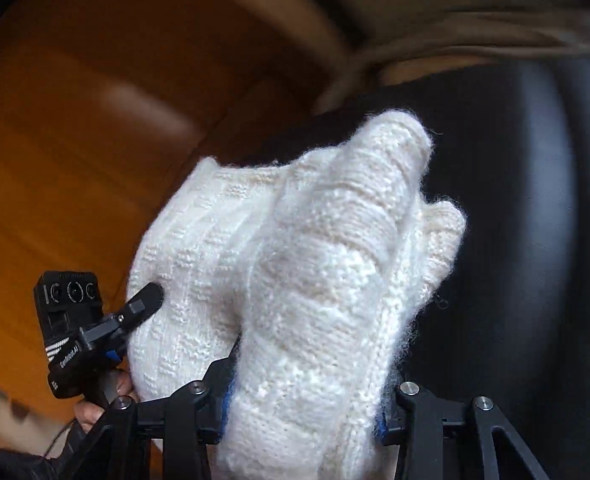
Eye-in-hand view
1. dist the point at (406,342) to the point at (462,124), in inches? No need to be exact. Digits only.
9
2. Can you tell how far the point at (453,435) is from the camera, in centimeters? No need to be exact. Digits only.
6
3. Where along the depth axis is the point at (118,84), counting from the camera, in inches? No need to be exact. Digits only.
28
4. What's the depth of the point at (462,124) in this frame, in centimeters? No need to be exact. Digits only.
21
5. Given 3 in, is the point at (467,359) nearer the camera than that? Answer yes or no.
No
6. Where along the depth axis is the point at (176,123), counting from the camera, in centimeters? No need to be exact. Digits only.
86
